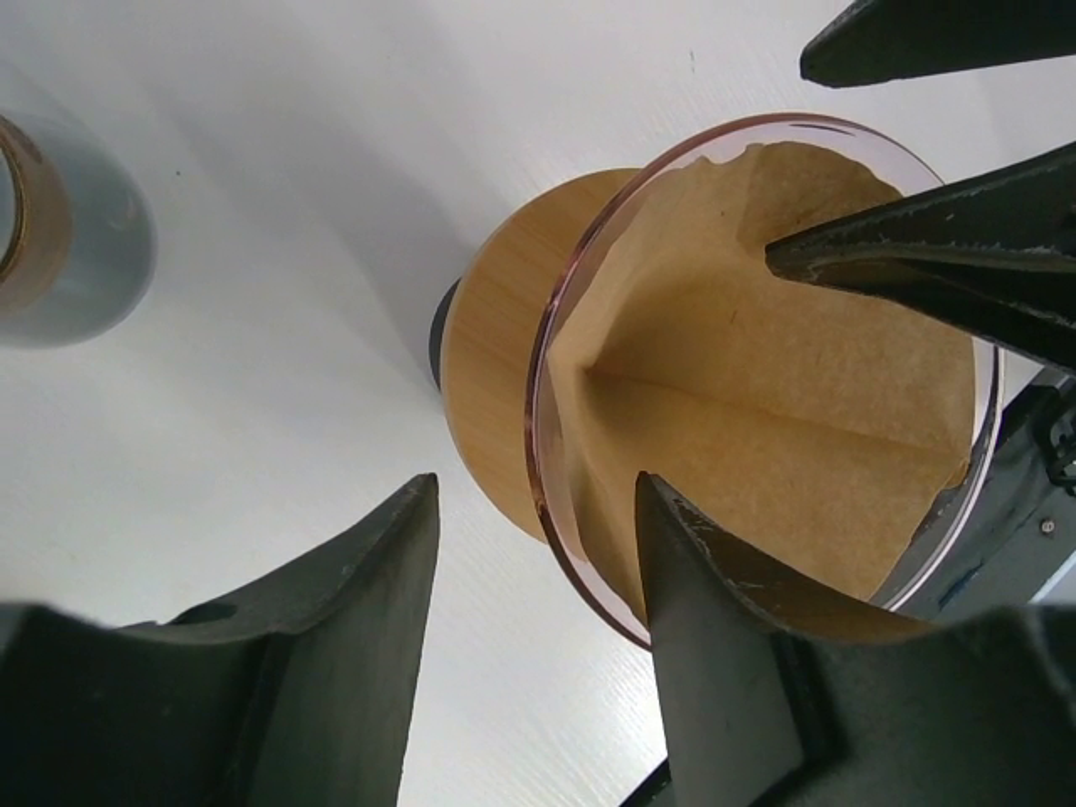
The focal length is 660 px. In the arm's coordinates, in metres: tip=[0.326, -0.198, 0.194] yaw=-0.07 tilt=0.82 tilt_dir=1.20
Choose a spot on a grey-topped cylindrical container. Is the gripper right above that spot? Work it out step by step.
Grey-topped cylindrical container: at (68, 236)
Spot straight below the gripper: (535, 487)
Error right in the picture ≈ -0.123 m
Error up in the picture ≈ 0.069 m
Picture right, in the arm's axes = (cos(yaw), sin(yaw)) = (cos(-0.07), sin(-0.07)) = (0.998, -0.070)
Picture up, in the arm's axes = (-sin(yaw), cos(yaw)) = (0.070, 0.998)
Move = error right · picture right + error up · picture up = -0.123 · (0.998, -0.070) + 0.069 · (0.070, 0.998) = (-0.118, 0.077) m
Target = tip + move = (0.326, -0.198) + (-0.118, 0.077) = (0.208, -0.121) m
Length of the move = √((-0.118)² + 0.077²) = 0.141 m
Lined up (within 0.02 m)? 0.141 ≥ 0.02, so no
